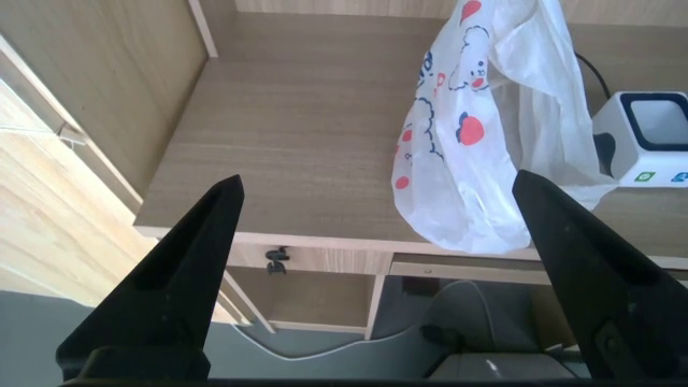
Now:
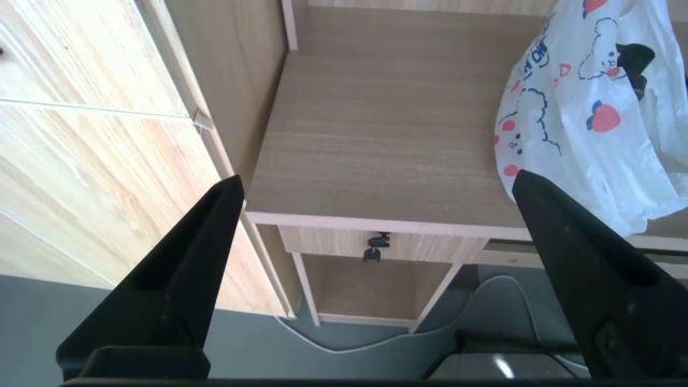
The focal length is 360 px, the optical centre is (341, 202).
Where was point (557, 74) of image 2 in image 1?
[436, 84]
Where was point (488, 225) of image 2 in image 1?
[381, 238]
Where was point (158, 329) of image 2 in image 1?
on the gripper
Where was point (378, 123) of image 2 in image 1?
[286, 132]
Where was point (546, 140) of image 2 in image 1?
[433, 151]
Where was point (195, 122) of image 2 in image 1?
[61, 136]
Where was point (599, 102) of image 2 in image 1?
[465, 114]
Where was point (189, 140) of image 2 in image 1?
[63, 154]
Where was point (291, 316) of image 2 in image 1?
[247, 323]
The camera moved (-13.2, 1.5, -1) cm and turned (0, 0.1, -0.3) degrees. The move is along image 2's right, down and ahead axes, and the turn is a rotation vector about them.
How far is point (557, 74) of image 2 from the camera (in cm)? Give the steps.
In image 1: (436, 84)
Lens distortion: small
With the camera's turn undone = (436, 84) rotated by (0, -0.1, 0.3) degrees = (436, 85)
Shift in x = 436 - 557 = -121 px
Pixels from centre = 436 - 341 = 95 px
Depth = (focal length × move right - pixels from centre × move ahead) / shift = (360 × (-13.2) - 95 × (-1)) / (-121) = (-4752 - (-95)) / (-121) = -4657 / (-121) = 38.5 cm
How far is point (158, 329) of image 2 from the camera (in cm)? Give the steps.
In image 1: it moves with the camera, so can't triangulate
Depth ≈ 7.8 cm
